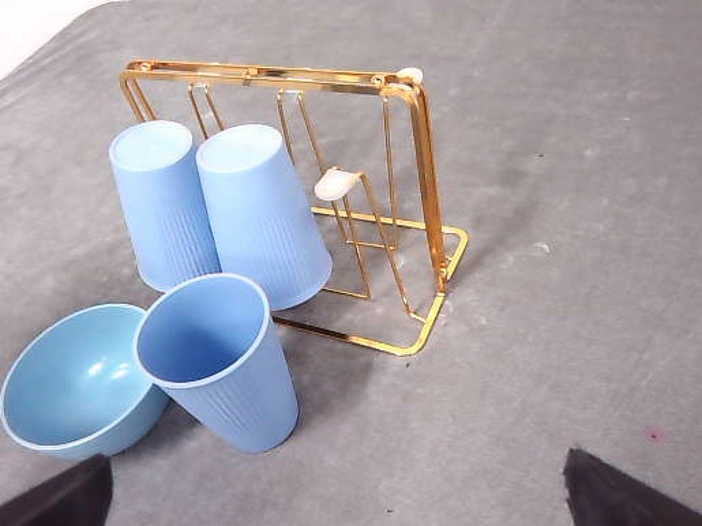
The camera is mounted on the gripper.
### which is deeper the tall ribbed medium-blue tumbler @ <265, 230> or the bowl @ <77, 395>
The bowl

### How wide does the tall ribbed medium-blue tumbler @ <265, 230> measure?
~6.6 centimeters

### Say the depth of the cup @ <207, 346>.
~39.8 centimeters

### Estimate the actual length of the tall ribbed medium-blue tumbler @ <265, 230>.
~12.6 centimeters

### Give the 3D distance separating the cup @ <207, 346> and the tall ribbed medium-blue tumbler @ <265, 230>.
~8.4 centimeters

